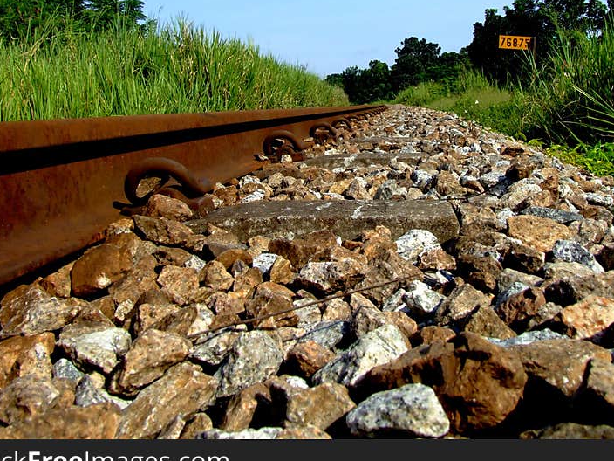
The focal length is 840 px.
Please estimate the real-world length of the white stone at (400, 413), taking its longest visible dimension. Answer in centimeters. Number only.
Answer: 4.4
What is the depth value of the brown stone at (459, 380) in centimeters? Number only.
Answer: 39.0
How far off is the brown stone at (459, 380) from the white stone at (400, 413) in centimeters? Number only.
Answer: 3.4
